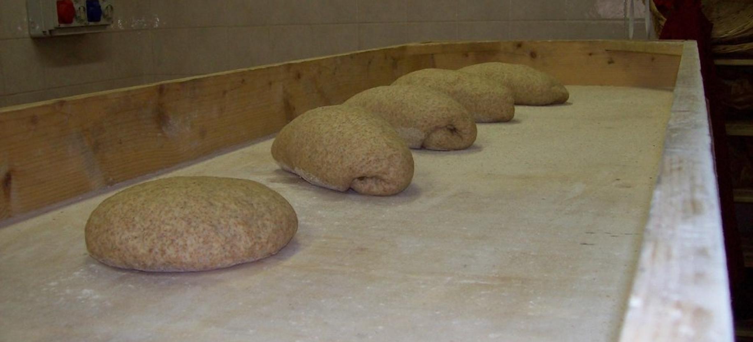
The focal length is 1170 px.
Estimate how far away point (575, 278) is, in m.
1.26
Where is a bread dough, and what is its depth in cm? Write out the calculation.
Pixel: (190, 225)
Edge pixels: (84, 233), (297, 217)
Size in pixels = sqrt((297 - 84)^2 + (233 - 217)^2) = 214 px
Physical size: about 24.0 cm
Distance = focal length * physical size / size in pixels = 1170 * 24.0 / 214 = 131.2 cm
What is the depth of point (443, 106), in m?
1.75
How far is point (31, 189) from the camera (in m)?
1.44
